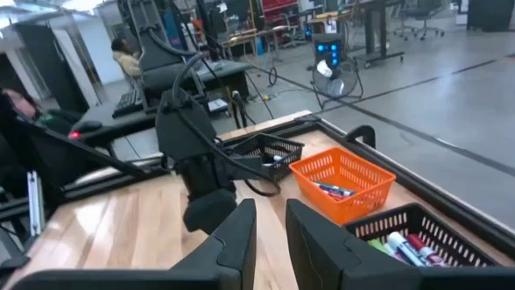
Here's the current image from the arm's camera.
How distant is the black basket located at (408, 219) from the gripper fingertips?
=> 35 cm
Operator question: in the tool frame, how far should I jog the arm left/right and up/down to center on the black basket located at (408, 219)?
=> 21 cm to the right, 15 cm down
